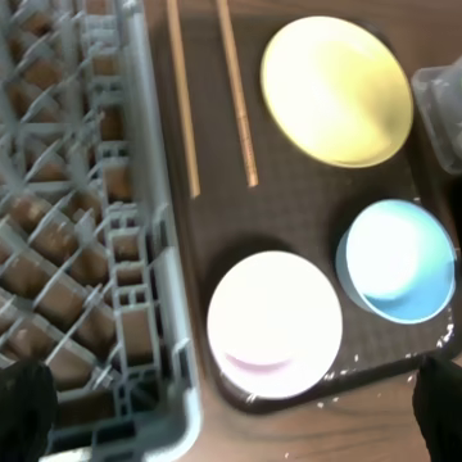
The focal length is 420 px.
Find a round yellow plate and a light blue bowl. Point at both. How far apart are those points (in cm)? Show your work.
Round yellow plate: pixel (333, 77), depth ~ 48.1 cm
Light blue bowl: pixel (412, 306), depth ~ 41.9 cm
Difference across the image ~ 26.1 cm
Depth difference = 48.1 - 41.9 = 6.2 cm
Distance = sqrt(difference across the image**2 + depth difference**2) = sqrt(26.1**2 + 6.2**2) = 26.8 cm
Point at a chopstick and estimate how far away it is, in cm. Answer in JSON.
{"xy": [239, 85], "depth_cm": 43.9}
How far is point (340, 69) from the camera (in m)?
0.488
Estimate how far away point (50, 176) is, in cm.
36.4
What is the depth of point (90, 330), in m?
0.349
